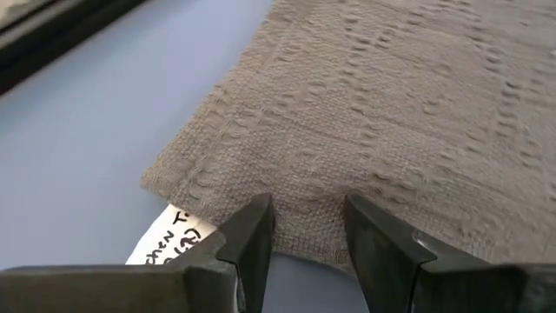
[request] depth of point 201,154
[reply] roughly 12.2 cm
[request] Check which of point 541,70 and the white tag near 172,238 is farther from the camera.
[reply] point 541,70
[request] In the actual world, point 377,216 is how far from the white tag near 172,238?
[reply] roughly 7.6 cm
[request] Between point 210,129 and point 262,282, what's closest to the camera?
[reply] point 262,282
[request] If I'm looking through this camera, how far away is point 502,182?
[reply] roughly 11.3 cm
